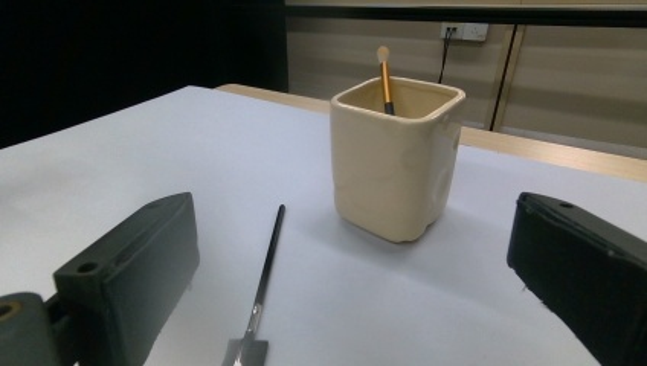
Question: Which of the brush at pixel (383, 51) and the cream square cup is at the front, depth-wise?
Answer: the cream square cup

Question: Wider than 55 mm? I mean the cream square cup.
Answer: yes

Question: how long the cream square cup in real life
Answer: 134 mm

